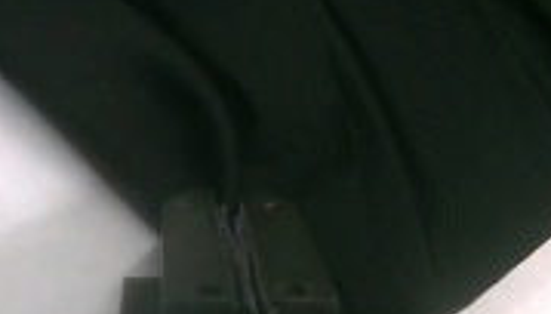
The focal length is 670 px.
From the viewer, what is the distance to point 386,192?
0.126 meters

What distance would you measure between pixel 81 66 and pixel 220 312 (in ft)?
0.141

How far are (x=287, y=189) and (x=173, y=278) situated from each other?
0.035 m

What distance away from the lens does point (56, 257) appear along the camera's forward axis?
10.2cm

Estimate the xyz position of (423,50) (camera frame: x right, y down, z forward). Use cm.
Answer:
(3.2, -2.3, 15.9)

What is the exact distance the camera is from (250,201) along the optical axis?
0.097 meters

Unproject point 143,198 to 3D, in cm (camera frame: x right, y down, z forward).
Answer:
(-1.9, 0.6, 9.4)

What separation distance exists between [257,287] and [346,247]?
36 millimetres

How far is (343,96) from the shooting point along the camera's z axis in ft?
0.423

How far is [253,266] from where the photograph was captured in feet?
0.271

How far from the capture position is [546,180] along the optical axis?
17.0 centimetres

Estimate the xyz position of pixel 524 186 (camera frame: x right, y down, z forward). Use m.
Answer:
(0.055, 0.007, 0.161)

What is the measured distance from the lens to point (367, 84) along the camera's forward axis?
0.136 m

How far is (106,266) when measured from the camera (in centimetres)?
10.6

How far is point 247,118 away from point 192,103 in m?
0.011

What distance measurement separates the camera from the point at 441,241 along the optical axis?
13.1 cm

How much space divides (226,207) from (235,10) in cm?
4.0

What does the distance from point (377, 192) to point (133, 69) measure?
0.165 ft
